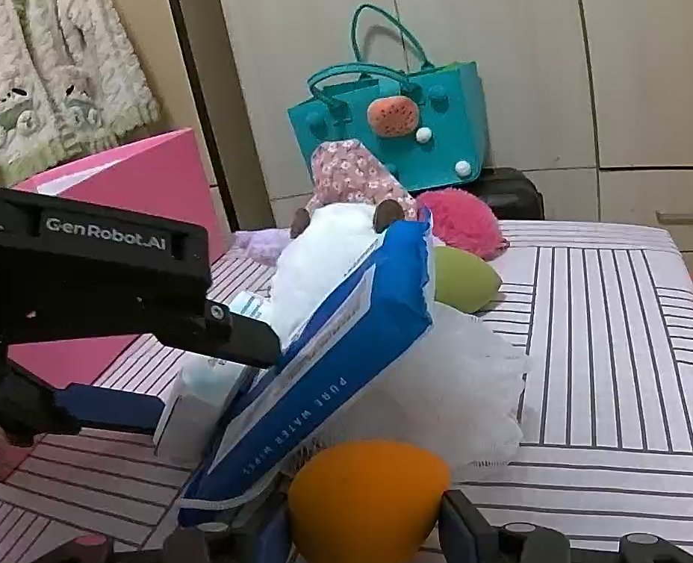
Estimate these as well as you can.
depth from camera for the orange sponge at [365, 505]
A) 6 cm
B) 9 cm
C) 4 cm
D) 13 cm
Answer:
D
9 cm — is pixel [248, 325] closer than that to the camera?
A) No
B) Yes
Answer:
A
Give me the range from the camera to pixel [131, 19].
A) 183 cm
B) 118 cm
Answer:
B
Who's farther from the camera here, pixel [113, 54] or pixel [445, 327]?
A) pixel [113, 54]
B) pixel [445, 327]
Answer:
A
Work out whether pixel [2, 196] or pixel [147, 240] is the more distant one.
A) pixel [2, 196]
B) pixel [147, 240]
Answer:
B
what depth is pixel [657, 150] at
A) 65 cm
B) 96 cm
C) 211 cm
D) 142 cm
Answer:
B
